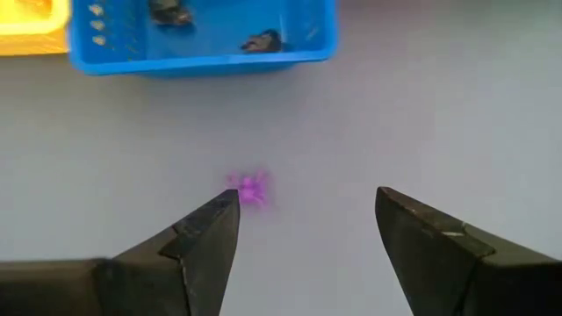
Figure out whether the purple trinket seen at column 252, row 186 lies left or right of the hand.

My answer: left.

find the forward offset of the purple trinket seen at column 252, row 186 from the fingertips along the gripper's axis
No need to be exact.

6 cm more.

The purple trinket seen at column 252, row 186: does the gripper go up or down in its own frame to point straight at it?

You'd move down.

